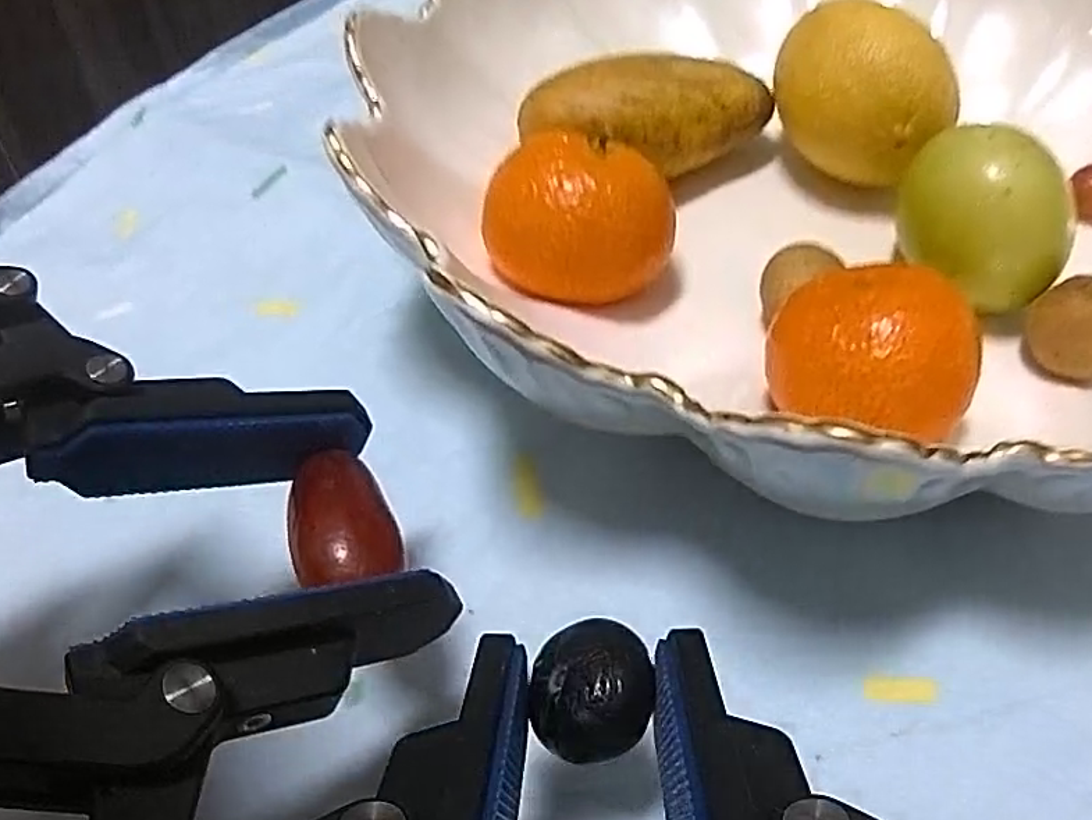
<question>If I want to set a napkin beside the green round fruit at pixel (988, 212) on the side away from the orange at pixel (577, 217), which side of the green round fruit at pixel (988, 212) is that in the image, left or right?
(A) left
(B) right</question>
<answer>(B) right</answer>
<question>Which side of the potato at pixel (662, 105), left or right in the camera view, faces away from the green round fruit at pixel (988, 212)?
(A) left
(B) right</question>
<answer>(A) left</answer>
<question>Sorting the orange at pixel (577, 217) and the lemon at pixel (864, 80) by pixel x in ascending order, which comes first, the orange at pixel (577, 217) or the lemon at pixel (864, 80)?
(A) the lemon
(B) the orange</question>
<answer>(B) the orange</answer>
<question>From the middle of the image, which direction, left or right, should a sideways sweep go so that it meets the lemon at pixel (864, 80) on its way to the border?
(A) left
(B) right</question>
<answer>(B) right</answer>
